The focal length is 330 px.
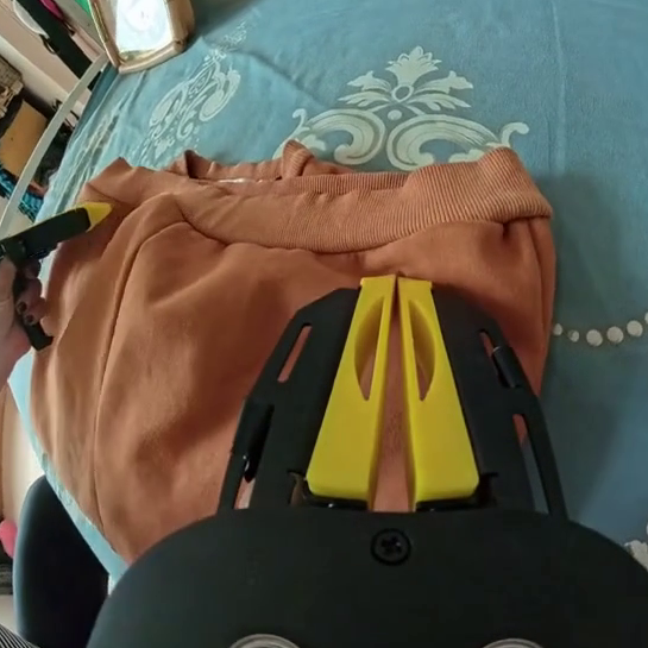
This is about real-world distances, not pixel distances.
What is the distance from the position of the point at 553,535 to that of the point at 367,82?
1.198ft

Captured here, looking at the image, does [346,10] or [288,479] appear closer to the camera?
[288,479]

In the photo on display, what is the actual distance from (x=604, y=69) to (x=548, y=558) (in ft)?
1.172

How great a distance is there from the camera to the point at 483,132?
0.215 meters

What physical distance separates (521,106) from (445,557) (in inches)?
11.83

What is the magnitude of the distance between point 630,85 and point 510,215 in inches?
8.19

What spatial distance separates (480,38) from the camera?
0.743 ft

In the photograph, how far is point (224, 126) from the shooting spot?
1.218 ft

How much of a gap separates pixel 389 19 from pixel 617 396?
0.445m

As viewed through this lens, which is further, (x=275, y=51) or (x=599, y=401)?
(x=275, y=51)

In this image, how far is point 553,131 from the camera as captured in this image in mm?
186

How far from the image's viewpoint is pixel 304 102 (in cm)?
31.1

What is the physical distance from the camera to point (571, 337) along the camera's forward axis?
16.4 cm

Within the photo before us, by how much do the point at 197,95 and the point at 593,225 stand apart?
1.809 feet

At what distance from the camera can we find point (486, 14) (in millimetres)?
226

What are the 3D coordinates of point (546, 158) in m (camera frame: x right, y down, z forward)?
(0.160, -0.121, 0.187)

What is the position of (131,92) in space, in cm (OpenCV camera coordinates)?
(-48.3, -51.4, 60.5)

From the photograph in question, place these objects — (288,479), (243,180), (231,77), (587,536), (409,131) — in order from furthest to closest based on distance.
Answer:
1. (231,77)
2. (243,180)
3. (409,131)
4. (288,479)
5. (587,536)

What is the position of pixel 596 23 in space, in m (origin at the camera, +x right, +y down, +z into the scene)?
(0.262, -0.306, 0.168)

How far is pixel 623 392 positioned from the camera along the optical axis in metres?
0.142

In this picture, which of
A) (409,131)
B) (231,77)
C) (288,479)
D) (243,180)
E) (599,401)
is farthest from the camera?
(231,77)

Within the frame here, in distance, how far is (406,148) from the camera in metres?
0.245

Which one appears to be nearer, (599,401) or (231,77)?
(599,401)
